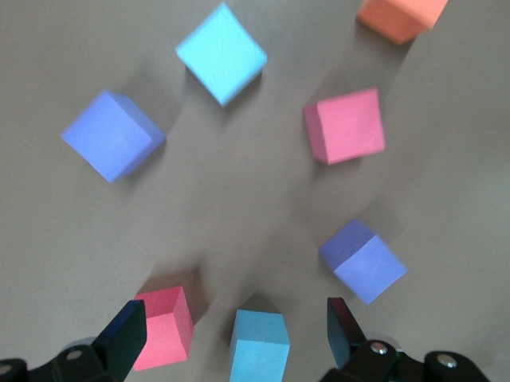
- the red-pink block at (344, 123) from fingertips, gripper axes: 9.7 cm to the right, 11.0 cm up, 14.5 cm forward
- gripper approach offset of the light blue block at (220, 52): 13.0 cm
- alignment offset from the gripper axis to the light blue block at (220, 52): 2.1 cm to the left, 17.1 cm up
